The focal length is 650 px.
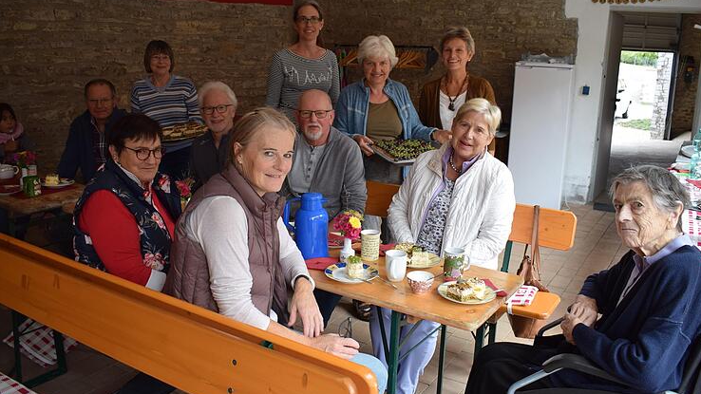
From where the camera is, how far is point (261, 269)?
7.05 feet

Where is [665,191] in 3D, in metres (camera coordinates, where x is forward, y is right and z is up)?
(2.01, 0.97, 0.02)

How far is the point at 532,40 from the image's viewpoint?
7300 mm

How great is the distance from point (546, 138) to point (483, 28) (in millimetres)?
1541

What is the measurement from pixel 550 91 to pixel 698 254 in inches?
201

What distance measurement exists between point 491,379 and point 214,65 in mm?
5783

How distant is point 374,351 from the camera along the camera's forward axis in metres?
3.07

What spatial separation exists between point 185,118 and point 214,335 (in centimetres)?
313

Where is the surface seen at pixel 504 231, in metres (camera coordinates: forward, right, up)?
(2.85, 0.68, -0.15)

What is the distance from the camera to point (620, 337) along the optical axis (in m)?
2.03

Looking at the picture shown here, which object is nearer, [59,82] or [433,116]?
[433,116]

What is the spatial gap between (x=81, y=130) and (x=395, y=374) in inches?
107

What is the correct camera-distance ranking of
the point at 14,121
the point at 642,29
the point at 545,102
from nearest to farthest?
the point at 14,121, the point at 545,102, the point at 642,29

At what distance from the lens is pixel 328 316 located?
3.18 m

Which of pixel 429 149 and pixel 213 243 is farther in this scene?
pixel 429 149

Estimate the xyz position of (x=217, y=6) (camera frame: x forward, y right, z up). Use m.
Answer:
(7.21, -1.48, 2.12)

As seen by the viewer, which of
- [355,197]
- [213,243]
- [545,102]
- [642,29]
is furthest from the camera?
[642,29]

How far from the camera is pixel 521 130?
23.0 ft

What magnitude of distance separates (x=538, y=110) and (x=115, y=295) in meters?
5.76

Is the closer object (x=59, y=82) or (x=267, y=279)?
(x=267, y=279)

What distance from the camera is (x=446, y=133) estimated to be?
12.3 ft

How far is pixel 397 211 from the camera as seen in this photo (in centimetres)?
314

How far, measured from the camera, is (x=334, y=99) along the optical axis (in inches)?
172
